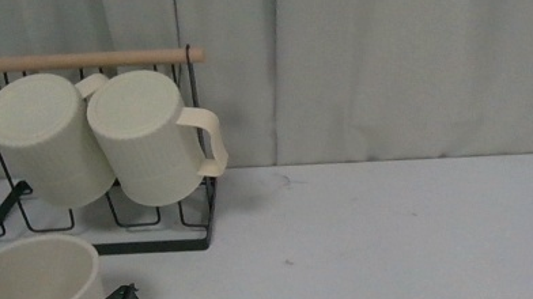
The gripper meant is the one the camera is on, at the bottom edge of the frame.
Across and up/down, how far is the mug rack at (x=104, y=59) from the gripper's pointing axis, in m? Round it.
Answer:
left 0.18 metres, down 0.09 metres
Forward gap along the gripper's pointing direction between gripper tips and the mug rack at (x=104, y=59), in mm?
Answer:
399 millimetres
